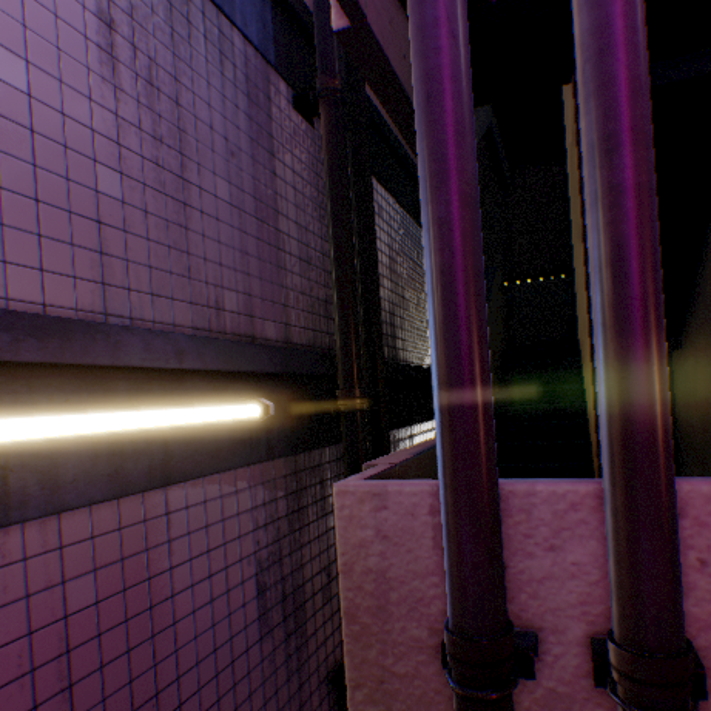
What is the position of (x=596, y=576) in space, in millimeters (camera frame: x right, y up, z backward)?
(934, -855, -1764)

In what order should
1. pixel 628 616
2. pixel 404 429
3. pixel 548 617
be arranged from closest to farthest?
pixel 628 616 → pixel 548 617 → pixel 404 429

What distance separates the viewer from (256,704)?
9.67 feet

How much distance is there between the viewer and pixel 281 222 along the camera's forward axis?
3.87 metres

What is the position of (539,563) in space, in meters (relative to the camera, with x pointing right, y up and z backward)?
(0.74, -0.84, -1.85)

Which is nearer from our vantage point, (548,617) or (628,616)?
(628,616)

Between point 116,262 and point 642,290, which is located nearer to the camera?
point 642,290

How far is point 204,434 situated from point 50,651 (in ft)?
3.89

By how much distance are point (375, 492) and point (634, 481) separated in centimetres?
110

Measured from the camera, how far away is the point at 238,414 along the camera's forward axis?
2984 mm

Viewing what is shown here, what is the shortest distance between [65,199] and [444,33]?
1.66 m

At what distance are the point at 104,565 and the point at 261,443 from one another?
4.12 ft

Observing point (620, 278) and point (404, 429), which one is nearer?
point (620, 278)

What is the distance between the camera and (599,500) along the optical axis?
1781mm

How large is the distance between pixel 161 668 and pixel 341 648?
2080 millimetres

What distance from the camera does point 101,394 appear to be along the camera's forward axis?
2261 mm

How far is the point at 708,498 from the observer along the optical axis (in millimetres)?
1635

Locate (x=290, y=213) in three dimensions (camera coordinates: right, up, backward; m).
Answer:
(-0.48, 1.08, -4.02)

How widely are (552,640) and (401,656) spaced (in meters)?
0.66

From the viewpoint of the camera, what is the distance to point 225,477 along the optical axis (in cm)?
295

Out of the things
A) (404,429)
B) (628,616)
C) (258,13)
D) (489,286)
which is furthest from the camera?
(489,286)

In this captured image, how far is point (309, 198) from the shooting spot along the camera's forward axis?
434 centimetres

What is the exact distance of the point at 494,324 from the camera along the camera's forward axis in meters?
7.17
